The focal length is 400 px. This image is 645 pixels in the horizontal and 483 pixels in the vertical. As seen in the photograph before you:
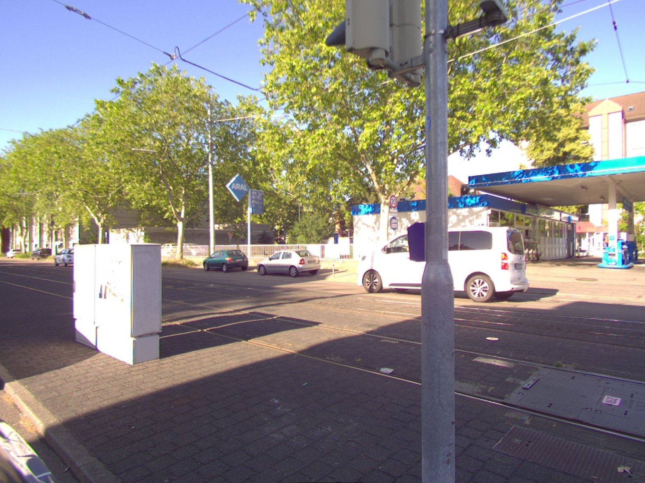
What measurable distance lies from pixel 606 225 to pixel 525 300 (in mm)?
48563

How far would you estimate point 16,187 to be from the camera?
50.0 metres

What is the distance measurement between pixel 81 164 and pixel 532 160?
5810cm

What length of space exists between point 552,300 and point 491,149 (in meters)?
11.6

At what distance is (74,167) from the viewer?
38.7 m

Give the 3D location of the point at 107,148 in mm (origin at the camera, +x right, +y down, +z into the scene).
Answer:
(-14766, -6205, 27905)

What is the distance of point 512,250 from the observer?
946cm

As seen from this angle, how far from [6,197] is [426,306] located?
68798mm

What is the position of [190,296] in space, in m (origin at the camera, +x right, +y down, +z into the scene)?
(-3.68, 1.49, 11.36)

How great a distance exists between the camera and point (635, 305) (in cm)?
977

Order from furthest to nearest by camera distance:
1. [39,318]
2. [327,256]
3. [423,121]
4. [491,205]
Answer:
[327,256] → [491,205] → [39,318] → [423,121]

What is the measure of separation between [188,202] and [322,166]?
65.7 feet

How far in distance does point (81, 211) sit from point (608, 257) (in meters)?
57.2

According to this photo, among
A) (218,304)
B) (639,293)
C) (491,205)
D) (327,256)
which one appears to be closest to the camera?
(218,304)

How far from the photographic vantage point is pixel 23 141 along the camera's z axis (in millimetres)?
50919

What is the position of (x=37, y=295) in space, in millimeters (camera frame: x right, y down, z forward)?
(-8685, 1594, 12446)

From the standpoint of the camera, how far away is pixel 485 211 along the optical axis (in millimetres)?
22636

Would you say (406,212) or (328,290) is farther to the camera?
(406,212)

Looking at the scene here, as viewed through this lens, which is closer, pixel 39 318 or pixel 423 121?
pixel 423 121

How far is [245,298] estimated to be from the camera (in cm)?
1084

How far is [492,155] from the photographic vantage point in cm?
2044

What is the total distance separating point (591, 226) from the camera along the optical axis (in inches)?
1873

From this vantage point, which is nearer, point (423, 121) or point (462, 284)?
point (423, 121)
